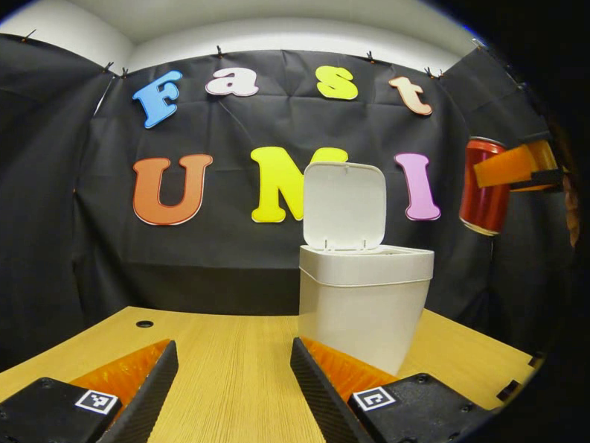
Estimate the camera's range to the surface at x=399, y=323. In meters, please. ~0.30 meters
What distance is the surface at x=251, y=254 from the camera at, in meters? ~0.71 meters
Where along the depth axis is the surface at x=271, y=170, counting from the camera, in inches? ~30 inches
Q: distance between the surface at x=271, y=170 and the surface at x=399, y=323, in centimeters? ~63 centimeters
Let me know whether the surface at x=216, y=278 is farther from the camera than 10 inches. Yes
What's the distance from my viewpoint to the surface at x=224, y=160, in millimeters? ~761 millimeters
